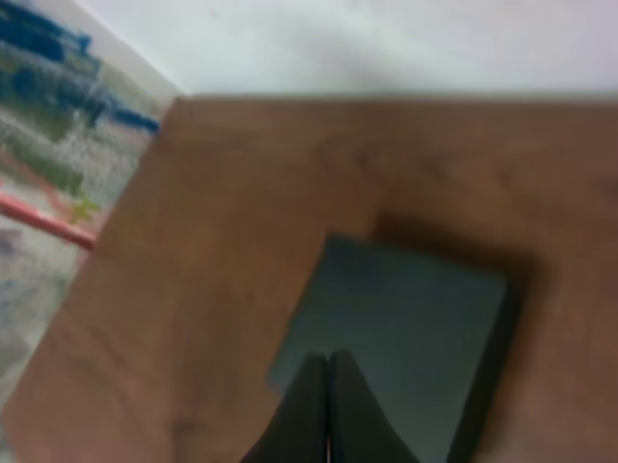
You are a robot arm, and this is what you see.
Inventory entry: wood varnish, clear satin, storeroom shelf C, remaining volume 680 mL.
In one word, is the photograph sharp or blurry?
Blurry
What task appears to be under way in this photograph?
A gripper appears to be positioned at a dark, flat-topped object, possibly to grasp or move it.
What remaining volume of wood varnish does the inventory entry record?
680 mL
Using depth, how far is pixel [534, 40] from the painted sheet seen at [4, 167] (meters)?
~0.949 m
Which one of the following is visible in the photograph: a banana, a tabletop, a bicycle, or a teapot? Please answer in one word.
Tabletop
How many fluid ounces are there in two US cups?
Two US cups contain 16 US fluid ounces.
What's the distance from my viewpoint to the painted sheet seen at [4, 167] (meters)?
~0.846 m
